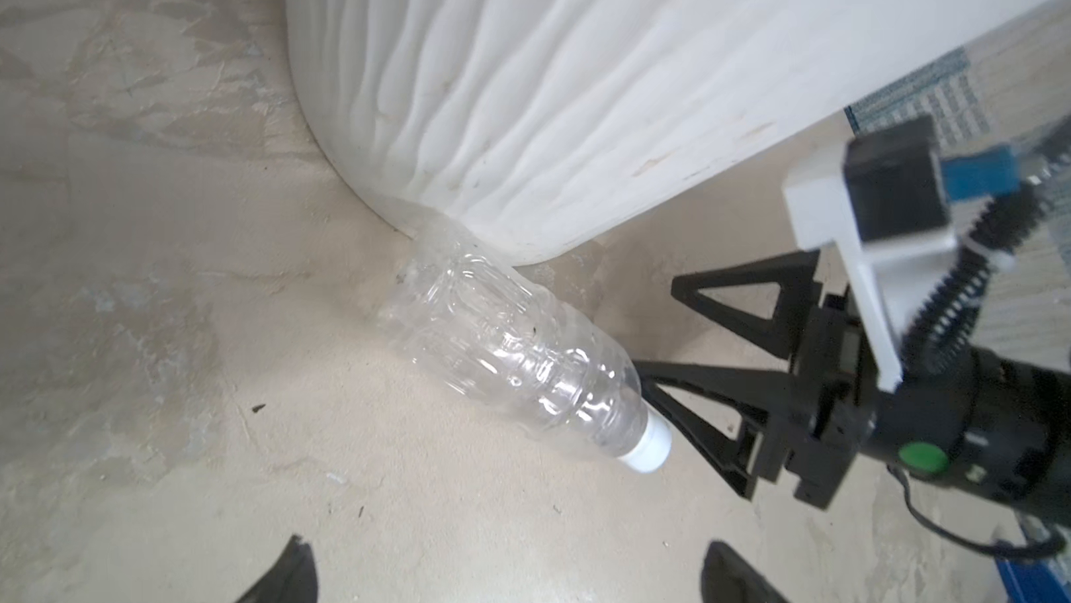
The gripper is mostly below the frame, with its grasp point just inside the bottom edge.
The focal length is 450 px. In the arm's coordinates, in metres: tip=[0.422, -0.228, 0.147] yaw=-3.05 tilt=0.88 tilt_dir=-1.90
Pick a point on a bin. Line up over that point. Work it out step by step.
Bin: pixel (585, 61)
Spot straight below the gripper: (380, 510)
Gap right in the picture ≈ 0.010 m
Gap up in the picture ≈ 0.108 m
Picture right, in the arm's axes = (cos(yaw), sin(yaw)) = (cos(-3.05), sin(-3.05)) = (-0.996, -0.091)
Picture up, in the arm's axes = (-sin(yaw), cos(yaw)) = (0.091, -0.996)
Move = gap right · picture right + gap up · picture up = 0.010 · (-0.996, -0.091) + 0.108 · (0.091, -0.996) = (0.000, -0.108) m
New position = tip + move = (0.422, -0.228) + (0.000, -0.108) = (0.422, -0.336) m
Length of the move = √(0.000² + (-0.108)²) = 0.108 m
Lined up to begin with (within 0.02 m)? 0.108 ≥ 0.02, so no
